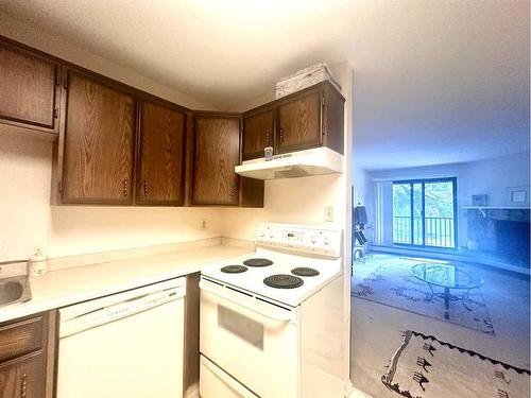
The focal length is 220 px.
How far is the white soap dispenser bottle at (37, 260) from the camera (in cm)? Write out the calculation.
Edge pixels: (38, 247), (38, 276)
Actual span ≈ 16.5 cm
Apparent span = 276 − 247 = 29 px
Depth = focal length × actual span ÷ apparent span = 220 × 16.5 ÷ 29 = 125.2 cm
